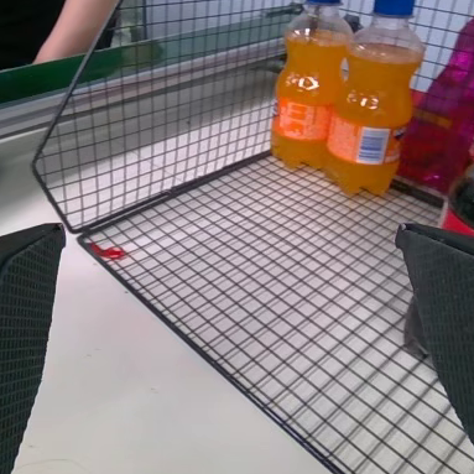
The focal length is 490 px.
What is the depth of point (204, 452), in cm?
23.1
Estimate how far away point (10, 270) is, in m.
0.07
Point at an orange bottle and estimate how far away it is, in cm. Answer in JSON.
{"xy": [318, 35], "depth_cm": 40.0}
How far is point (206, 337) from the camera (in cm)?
28.9
